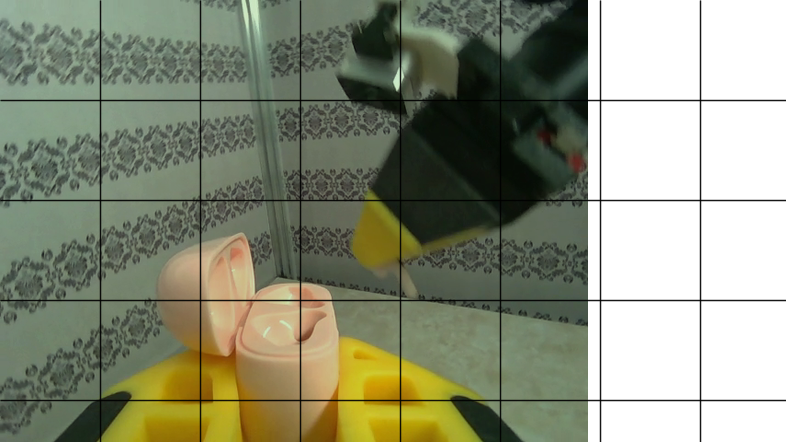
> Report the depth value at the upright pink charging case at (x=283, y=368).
0.061m
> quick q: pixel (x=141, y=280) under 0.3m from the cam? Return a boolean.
False
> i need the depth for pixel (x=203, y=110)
0.670m
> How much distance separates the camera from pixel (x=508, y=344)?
0.529m
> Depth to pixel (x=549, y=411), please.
0.415m
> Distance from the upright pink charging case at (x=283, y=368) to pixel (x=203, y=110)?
0.671m
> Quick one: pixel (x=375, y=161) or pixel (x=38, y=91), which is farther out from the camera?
Pixel (x=375, y=161)
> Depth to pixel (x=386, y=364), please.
0.073m
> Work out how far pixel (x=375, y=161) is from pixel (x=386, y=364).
0.674m
